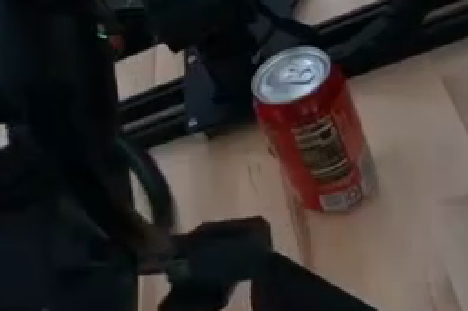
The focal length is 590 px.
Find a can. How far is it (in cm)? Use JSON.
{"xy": [303, 106], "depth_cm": 38.4}
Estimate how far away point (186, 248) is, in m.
0.263
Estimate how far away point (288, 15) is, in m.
0.636
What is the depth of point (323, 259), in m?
0.435
